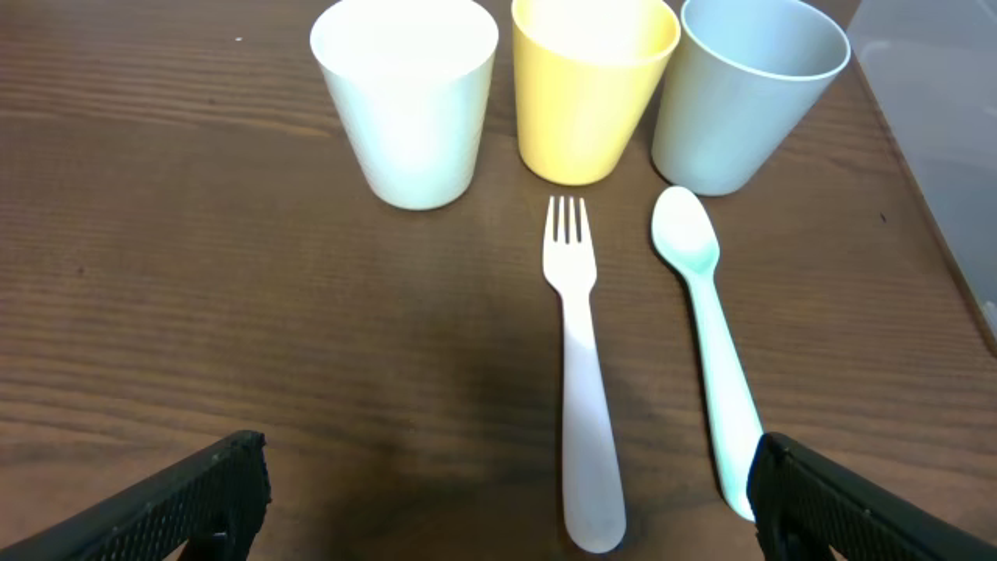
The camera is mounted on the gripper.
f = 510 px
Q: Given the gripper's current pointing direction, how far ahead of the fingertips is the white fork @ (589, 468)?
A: 7.1 centimetres
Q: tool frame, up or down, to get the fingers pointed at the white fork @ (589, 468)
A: down
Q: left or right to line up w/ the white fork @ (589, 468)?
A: right
